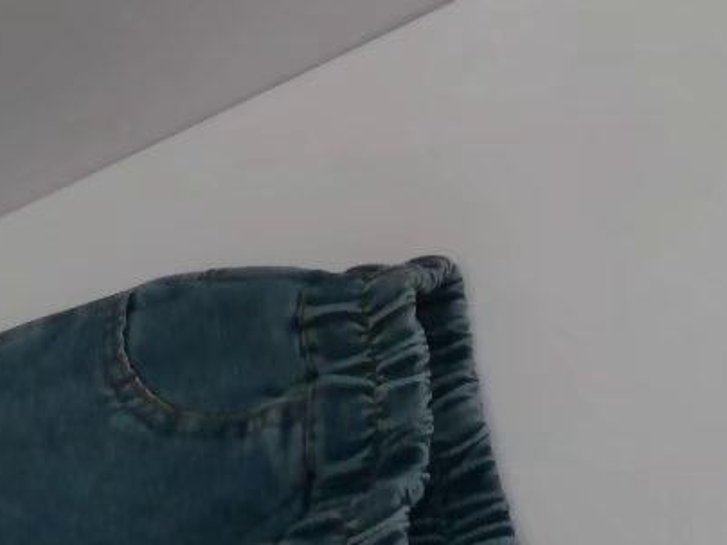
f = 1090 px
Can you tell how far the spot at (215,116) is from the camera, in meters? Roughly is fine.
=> Around 0.53 metres.
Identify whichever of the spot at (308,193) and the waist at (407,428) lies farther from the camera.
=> The spot at (308,193) is the farther one.
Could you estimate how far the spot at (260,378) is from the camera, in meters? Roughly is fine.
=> Its depth is about 0.42 metres.
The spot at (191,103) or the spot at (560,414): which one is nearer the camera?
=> That's the spot at (560,414).
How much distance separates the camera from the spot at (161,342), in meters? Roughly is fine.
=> Depth: 0.45 metres.
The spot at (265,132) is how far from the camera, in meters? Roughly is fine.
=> I'd estimate 0.51 metres.
